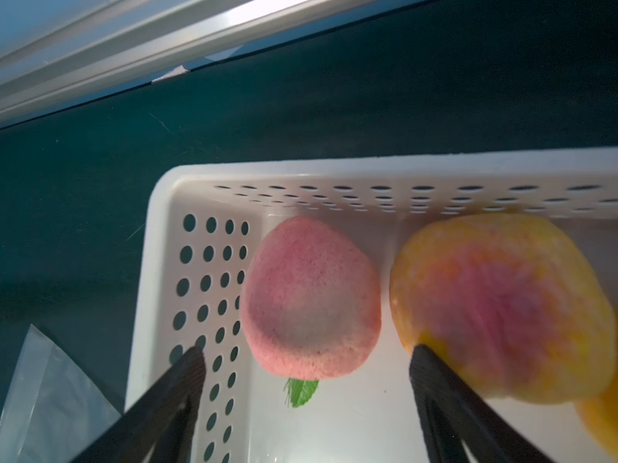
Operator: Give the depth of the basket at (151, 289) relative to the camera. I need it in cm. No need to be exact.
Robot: ~12 centimeters
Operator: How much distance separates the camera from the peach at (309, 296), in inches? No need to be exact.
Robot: ~4 inches
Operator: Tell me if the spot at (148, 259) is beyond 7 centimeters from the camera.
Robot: yes
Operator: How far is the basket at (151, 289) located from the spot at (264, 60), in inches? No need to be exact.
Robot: ~7 inches
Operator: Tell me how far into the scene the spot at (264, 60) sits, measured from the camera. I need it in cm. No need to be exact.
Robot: ~20 centimeters
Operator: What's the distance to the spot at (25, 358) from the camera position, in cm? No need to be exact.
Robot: ~28 centimeters
